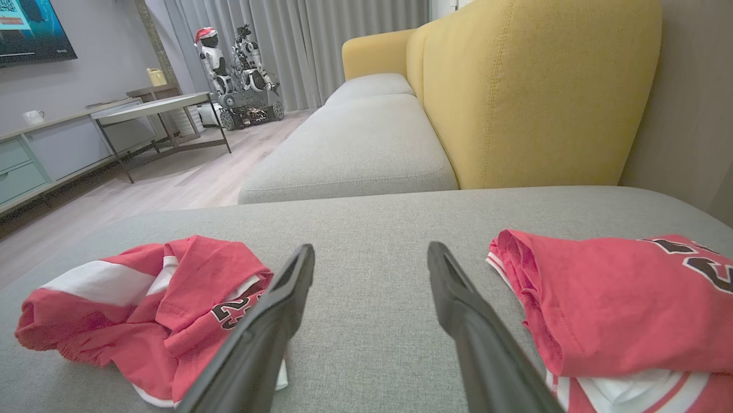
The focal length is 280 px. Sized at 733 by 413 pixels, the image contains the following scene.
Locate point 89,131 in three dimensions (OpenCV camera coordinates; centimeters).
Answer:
(-205.3, -73.1, 199.8)

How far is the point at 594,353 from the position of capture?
0.181m

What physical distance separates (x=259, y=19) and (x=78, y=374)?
4.043 meters

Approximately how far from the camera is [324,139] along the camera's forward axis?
2.840ft

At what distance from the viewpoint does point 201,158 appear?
2296mm

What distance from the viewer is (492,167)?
58.0cm

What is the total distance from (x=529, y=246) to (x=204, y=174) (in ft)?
7.095

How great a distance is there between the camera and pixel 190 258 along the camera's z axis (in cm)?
26.5

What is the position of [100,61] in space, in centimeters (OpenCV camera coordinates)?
(-235.8, -149.7, 236.8)

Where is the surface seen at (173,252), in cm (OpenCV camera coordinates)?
(-19.4, 2.3, 28.0)

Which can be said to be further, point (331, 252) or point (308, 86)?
point (308, 86)

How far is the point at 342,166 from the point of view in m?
0.704

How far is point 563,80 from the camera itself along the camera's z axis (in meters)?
0.470

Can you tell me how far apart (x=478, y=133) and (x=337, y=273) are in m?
0.437

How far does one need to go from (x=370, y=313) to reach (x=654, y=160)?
61.9 centimetres

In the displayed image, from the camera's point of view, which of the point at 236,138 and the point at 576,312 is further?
the point at 236,138

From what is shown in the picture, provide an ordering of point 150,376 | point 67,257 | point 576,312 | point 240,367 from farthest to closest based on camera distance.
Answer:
point 67,257 > point 150,376 > point 576,312 > point 240,367

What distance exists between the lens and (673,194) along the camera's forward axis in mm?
474

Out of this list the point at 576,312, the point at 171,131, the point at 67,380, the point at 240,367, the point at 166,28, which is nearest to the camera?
the point at 240,367

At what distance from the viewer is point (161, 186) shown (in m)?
1.853

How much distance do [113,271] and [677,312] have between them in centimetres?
46.0

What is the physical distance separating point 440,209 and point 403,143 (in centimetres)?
41.2

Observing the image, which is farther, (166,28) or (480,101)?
(166,28)
